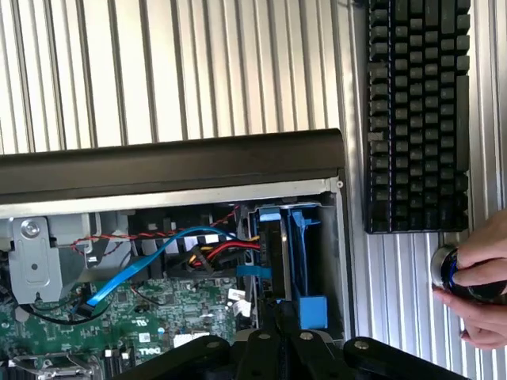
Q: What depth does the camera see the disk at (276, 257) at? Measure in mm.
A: 251 mm.
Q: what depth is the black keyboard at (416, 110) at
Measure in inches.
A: 14.4 in.
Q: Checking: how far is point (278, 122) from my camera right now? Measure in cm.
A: 39.9 cm.
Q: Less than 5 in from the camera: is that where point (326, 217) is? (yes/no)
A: No.
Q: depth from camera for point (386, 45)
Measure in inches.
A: 14.2 in.
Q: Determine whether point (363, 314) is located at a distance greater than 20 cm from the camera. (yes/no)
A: Yes.
